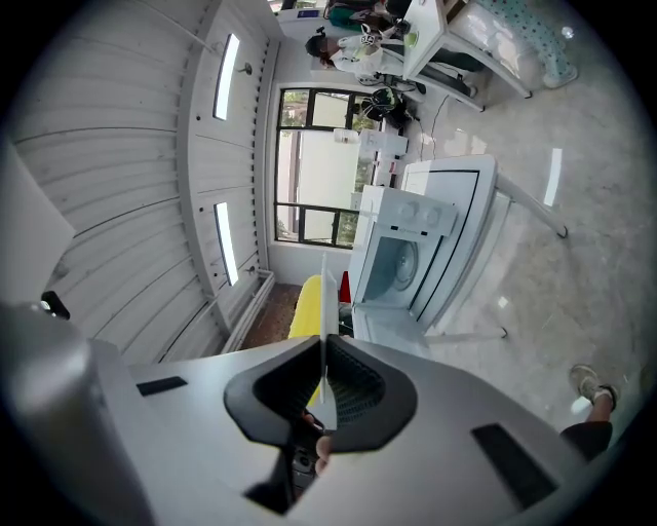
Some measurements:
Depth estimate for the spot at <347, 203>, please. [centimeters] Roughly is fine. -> ~316 centimeters
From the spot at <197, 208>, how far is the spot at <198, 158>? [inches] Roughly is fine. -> ~25 inches
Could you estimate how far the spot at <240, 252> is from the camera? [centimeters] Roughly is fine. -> ~269 centimeters
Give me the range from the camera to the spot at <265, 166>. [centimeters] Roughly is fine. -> ~263 centimeters
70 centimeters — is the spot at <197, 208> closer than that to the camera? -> No
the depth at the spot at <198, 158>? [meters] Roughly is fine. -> ~1.30 meters
